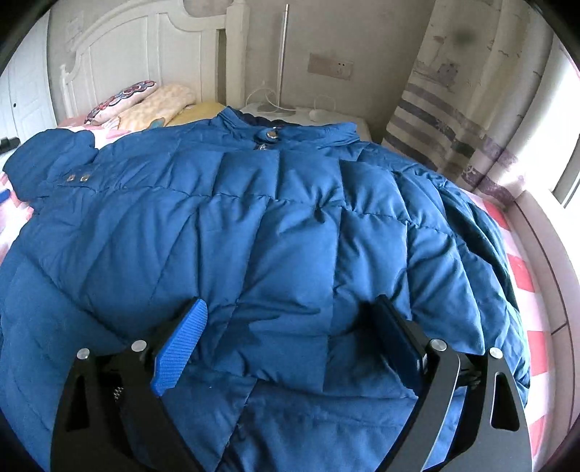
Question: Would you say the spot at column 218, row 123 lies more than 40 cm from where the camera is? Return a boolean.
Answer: False

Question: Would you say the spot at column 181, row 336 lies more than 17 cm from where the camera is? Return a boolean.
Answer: False

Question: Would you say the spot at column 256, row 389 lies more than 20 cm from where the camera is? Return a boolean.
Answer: False

